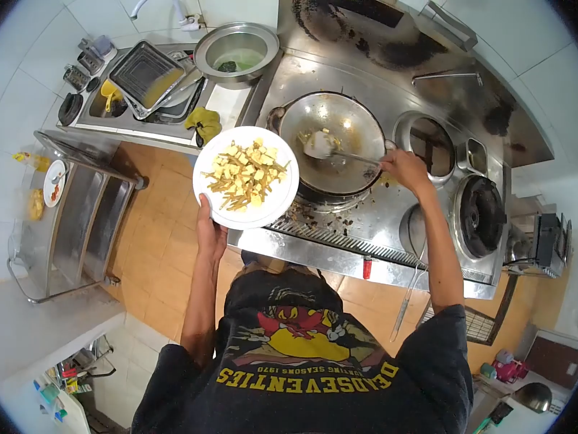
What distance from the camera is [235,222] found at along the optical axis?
0.46 metres

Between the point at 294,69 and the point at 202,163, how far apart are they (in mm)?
552

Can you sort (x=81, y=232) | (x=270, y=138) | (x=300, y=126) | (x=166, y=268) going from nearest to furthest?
(x=270, y=138) → (x=300, y=126) → (x=81, y=232) → (x=166, y=268)

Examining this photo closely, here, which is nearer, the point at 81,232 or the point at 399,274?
the point at 399,274

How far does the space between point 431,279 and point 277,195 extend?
35.1cm

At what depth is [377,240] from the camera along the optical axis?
2.312 feet

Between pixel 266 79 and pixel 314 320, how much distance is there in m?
0.74

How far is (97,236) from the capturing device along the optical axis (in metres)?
1.11

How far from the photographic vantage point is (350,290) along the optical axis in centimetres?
143.9

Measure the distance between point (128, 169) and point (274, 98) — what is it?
1277 millimetres

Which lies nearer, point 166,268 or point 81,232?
point 81,232

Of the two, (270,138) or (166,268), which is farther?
(166,268)

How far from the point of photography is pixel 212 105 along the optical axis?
2.362 ft

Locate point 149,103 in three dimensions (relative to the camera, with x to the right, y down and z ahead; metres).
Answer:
(-0.565, -0.462, 0.686)

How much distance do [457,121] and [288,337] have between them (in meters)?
1.00

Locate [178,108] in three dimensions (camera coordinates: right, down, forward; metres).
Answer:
(-0.450, -0.445, 0.748)

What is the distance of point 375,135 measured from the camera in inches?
24.98

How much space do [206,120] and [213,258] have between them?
1.644 ft

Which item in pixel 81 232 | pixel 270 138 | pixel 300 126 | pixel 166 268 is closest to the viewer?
pixel 270 138

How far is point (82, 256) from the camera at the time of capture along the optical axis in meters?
0.86

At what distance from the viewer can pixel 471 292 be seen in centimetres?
70.6

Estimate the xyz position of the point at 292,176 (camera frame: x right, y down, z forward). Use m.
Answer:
(0.007, -0.086, 0.469)

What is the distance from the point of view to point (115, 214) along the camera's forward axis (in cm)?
112.4
